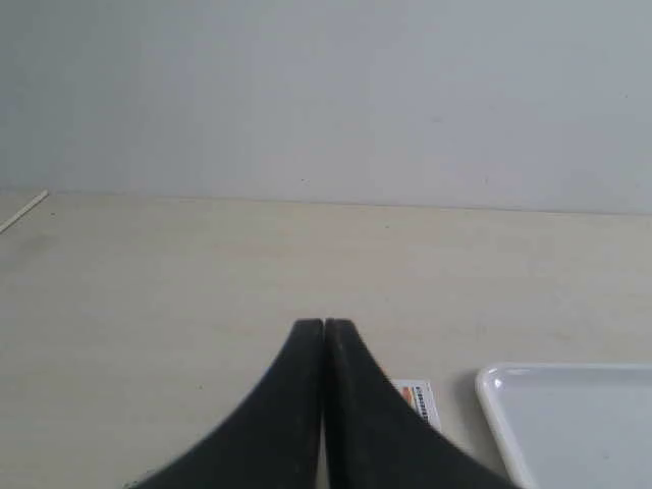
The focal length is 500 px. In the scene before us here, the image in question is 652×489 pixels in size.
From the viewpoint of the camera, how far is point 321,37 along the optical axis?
57.1cm

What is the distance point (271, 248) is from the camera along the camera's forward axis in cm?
58.1

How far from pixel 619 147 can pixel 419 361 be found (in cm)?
43.8

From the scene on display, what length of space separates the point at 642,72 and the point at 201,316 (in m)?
0.577

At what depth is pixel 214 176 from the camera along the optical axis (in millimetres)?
662

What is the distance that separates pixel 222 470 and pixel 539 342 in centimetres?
44.5

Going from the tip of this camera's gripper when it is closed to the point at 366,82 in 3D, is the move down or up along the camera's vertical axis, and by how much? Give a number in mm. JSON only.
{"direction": "up", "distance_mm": 199}

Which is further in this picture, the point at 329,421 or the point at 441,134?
the point at 441,134

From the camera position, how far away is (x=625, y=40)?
584 millimetres

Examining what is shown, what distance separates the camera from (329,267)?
1.799 ft

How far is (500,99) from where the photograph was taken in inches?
24.28

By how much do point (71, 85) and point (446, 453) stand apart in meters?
0.640

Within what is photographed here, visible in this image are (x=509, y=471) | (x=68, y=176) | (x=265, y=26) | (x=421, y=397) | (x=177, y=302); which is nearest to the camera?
(x=509, y=471)

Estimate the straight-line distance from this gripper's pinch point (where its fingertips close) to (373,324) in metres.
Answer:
0.352

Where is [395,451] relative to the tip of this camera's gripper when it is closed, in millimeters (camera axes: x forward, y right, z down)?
(-53, 8, -2)

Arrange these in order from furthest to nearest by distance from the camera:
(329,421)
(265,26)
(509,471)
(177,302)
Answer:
(265,26)
(177,302)
(509,471)
(329,421)

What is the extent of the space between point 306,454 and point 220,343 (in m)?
0.381

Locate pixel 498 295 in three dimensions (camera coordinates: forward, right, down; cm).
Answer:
(51.4, 17.8, 7.5)

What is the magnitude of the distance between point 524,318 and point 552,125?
28.1 centimetres

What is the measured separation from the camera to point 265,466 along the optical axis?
6.2cm

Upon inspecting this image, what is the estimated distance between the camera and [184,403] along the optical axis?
37.0 centimetres

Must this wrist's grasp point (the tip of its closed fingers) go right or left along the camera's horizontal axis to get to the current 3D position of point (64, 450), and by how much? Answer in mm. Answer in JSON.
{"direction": "left", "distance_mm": 172}

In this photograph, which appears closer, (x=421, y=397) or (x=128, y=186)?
(x=421, y=397)

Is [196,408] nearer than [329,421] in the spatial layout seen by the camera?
No

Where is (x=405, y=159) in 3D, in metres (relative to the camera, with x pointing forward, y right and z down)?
(0.656, 0.107, -0.082)

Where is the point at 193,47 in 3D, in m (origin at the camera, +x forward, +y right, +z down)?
(0.574, -0.149, -0.199)

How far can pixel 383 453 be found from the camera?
6.6cm
